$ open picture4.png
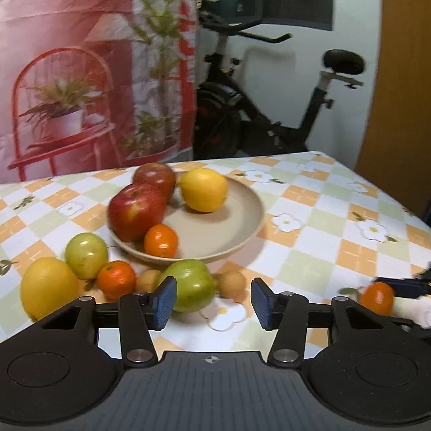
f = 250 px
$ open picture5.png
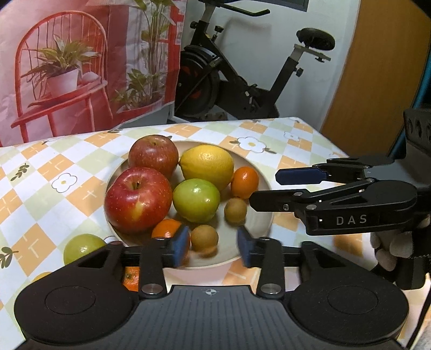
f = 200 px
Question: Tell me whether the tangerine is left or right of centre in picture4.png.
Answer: left

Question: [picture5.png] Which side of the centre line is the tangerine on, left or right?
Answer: left

